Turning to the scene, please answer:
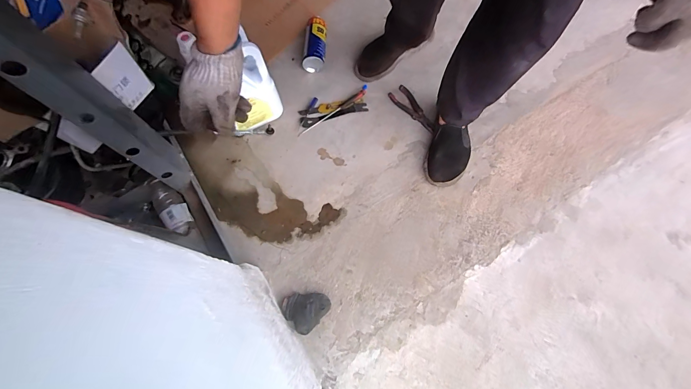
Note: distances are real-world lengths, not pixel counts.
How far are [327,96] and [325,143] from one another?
151 millimetres

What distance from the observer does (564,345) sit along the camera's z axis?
2.314ft

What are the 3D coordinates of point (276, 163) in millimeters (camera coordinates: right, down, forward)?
(-187, -85, 835)

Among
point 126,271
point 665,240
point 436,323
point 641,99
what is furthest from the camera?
point 641,99

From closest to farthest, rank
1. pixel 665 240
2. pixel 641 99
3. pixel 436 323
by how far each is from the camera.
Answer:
pixel 436 323
pixel 665 240
pixel 641 99

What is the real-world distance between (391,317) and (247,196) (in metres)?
0.472

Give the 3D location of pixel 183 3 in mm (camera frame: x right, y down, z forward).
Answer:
(-522, -616, 991)

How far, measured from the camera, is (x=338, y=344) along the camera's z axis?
0.680 m

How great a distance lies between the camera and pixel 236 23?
38.4 centimetres

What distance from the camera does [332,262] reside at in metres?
0.745

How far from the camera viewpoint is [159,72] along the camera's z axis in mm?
957

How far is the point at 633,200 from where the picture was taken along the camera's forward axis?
31.01 inches

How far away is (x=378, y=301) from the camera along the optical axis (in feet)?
2.317

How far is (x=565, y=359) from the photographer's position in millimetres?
700

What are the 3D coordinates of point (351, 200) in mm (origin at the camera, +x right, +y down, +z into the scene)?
(16, 16, 796)

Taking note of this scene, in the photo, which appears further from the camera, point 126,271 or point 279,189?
point 279,189

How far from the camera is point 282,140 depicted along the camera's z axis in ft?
2.809

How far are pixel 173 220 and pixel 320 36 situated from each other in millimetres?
656

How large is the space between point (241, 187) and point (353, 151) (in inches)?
12.65

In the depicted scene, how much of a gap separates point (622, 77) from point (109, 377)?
4.605 ft

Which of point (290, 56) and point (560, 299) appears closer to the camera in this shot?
point (560, 299)

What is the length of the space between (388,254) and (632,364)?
24.08 inches
